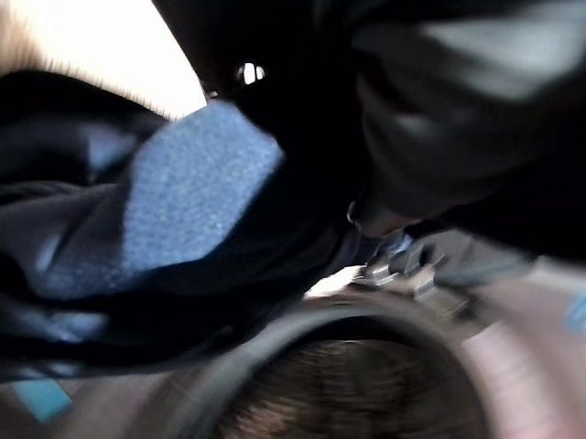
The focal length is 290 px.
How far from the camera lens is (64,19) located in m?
0.179

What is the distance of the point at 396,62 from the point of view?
62 millimetres

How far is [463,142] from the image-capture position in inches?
2.51

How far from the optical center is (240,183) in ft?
0.265

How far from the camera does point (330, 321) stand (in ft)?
1.357

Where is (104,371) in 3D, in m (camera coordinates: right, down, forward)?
(-0.056, 0.039, 0.083)

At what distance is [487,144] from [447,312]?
381 millimetres

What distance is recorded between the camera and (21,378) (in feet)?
0.271

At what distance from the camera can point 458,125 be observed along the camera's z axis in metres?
0.061

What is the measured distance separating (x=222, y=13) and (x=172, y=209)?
4.50 inches

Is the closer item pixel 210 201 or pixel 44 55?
pixel 210 201

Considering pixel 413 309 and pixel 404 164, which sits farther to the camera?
pixel 413 309

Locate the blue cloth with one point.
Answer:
(184, 184)

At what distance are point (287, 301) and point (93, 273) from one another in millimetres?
65

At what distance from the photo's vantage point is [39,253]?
74mm

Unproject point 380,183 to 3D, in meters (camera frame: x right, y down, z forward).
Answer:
(0.024, -0.016, 0.086)

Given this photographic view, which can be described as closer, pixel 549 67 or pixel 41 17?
pixel 549 67
